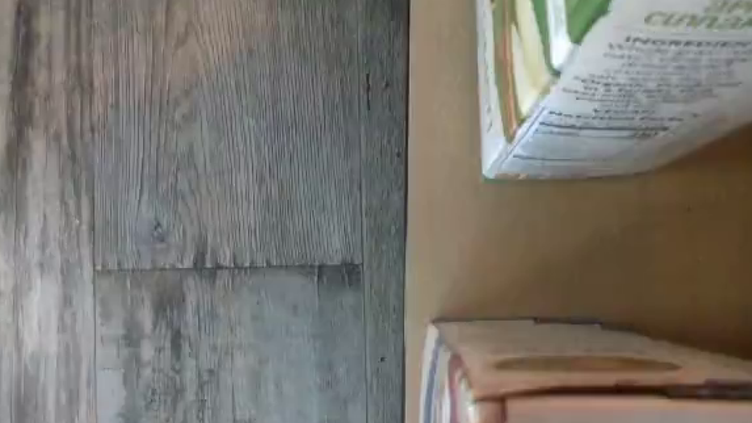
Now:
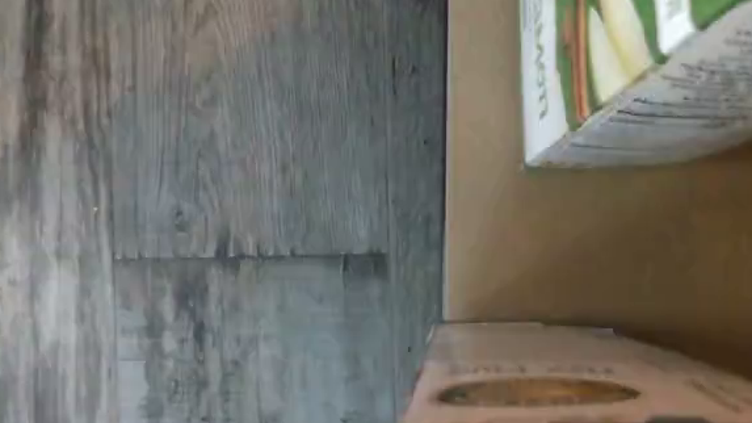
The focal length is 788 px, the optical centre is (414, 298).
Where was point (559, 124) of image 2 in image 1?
[500, 136]
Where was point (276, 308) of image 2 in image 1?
[251, 318]
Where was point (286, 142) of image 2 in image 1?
[263, 156]
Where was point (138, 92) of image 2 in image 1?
[120, 108]
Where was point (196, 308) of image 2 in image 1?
[173, 317]
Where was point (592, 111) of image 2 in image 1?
[518, 123]
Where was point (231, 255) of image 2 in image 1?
[208, 266]
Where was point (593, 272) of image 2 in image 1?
[550, 282]
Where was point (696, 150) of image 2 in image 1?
[640, 162]
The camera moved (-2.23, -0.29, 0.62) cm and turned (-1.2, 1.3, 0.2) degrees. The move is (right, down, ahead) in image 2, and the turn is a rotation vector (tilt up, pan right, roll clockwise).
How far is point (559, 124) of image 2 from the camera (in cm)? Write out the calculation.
In image 1: (500, 136)
Lens distortion: small
With the camera's turn undone = (500, 136) rotated by (1.2, -1.3, -0.2) degrees = (482, 119)
Parallax in x = 482 − 559 = -77 px
Pixels from centre = 482 − 414 = 68 px
Depth = (focal length × move right − pixels from centre × move ahead) ÷ parallax = (788 × (-2.23) − 68 × 0.62) ÷ (-77) = (-1757.24 − 42.16) ÷ (-77) = -1799.4 ÷ (-77) = 23.4 cm
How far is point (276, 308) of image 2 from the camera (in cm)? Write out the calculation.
In image 1: (251, 318)
Lens distortion: small
With the camera's turn undone = (251, 318) rotated by (1.2, -1.3, -0.2) degrees = (232, 302)
Parallax in x = 232 − 276 = -44 px
Pixels from centre = 232 − 414 = -182 px
Depth = (focal length × move right − pixels from centre × move ahead) ÷ parallax = (788 × (-2.23) − (-182) × 0.62) ÷ (-44) = (-1757.24 − (-112.84)) ÷ (-44) = -1644.4 ÷ (-44) = 37.4 cm
